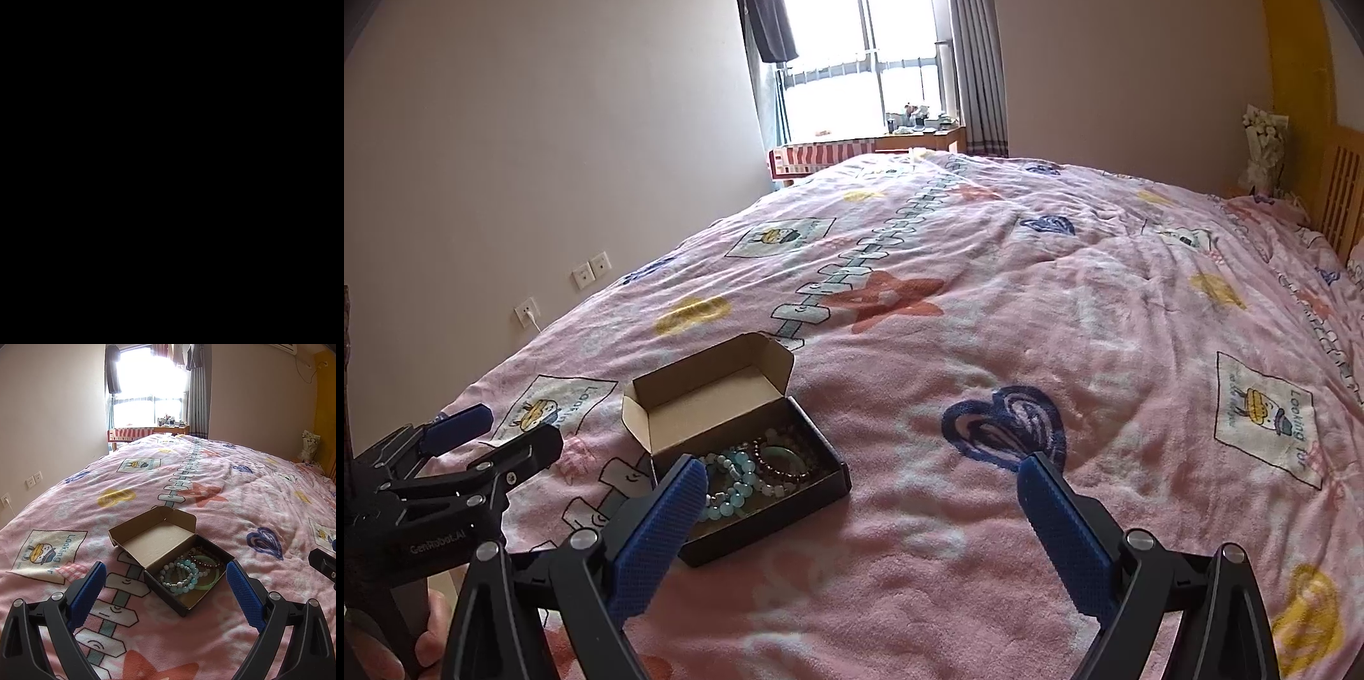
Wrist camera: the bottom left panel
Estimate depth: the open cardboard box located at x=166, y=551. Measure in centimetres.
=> 30.0 centimetres.
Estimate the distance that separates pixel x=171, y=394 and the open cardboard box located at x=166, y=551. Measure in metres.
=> 2.808 metres.
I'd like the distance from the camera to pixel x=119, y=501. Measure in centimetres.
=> 45.8 centimetres.
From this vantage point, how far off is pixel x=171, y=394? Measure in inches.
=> 85.6 inches.
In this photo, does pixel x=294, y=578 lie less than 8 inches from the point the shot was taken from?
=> No.
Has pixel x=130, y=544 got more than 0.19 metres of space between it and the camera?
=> Yes.
